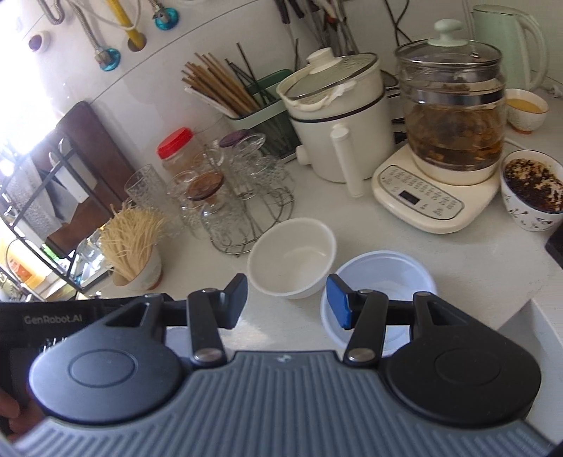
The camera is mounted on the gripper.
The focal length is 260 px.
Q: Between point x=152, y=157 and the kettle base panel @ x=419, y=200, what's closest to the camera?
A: kettle base panel @ x=419, y=200
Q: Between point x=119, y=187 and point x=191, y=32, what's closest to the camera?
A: point x=191, y=32
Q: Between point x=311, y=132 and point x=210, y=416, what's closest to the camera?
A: point x=210, y=416
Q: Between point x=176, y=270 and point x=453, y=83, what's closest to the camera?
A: point x=453, y=83
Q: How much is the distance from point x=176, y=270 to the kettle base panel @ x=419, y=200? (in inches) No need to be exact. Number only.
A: 17
